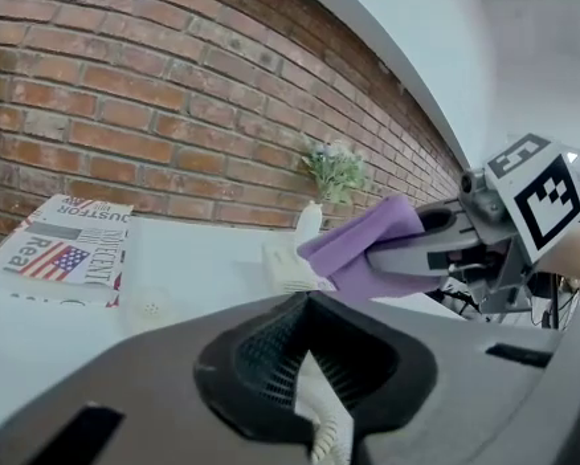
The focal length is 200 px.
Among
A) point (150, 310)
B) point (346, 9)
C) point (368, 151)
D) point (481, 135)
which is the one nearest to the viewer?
point (150, 310)

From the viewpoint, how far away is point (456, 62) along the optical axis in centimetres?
61.1

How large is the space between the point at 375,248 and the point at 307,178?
46.3cm

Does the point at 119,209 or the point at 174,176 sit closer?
the point at 119,209

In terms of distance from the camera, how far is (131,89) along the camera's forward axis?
0.286 meters

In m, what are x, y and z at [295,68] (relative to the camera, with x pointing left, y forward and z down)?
(-0.010, 0.430, -0.443)

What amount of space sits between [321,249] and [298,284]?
117mm

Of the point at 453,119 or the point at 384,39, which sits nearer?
the point at 384,39

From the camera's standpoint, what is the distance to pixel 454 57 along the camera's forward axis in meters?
0.586

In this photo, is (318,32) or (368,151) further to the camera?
(368,151)

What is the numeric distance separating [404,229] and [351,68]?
0.650 m

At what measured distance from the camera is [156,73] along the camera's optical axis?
295 mm

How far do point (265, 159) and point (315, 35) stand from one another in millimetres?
409

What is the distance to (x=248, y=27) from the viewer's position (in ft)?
1.062

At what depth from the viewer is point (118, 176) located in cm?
35.1

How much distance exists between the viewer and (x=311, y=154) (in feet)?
1.789

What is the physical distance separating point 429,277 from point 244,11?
2.102 feet

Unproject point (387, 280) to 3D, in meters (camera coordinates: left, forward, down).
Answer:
(-0.102, 0.201, 0.054)

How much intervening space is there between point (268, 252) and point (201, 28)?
1.648 ft

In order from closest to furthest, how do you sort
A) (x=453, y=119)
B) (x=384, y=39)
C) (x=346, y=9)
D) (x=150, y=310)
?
(x=150, y=310) → (x=346, y=9) → (x=384, y=39) → (x=453, y=119)

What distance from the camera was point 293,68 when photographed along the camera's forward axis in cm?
42.8

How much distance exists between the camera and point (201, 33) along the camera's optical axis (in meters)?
0.291

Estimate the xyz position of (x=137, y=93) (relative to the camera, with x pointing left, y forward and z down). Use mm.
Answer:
(325, 295, -269)
